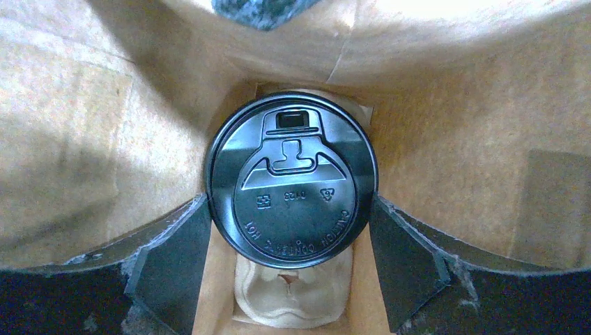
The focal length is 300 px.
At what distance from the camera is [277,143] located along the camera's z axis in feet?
0.42

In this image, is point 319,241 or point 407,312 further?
point 319,241

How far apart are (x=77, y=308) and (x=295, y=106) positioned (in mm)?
97

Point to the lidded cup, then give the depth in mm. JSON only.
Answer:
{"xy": [291, 174], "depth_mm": 129}

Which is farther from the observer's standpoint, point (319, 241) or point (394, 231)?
point (319, 241)

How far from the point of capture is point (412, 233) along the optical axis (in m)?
0.09

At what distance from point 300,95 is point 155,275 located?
8.5cm

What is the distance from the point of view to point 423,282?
6.9 centimetres

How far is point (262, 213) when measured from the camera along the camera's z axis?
129 mm

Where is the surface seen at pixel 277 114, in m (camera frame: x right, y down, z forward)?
(-0.007, -0.023, 0.126)

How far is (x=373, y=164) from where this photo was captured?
13.1 cm

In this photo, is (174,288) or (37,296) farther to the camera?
(174,288)

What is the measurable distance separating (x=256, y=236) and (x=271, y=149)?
1.50 inches

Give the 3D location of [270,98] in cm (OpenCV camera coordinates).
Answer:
(-1.0, -2.9, 12.4)

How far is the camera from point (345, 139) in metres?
0.13

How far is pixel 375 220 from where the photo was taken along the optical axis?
0.357 feet

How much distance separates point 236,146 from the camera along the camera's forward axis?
0.13 meters
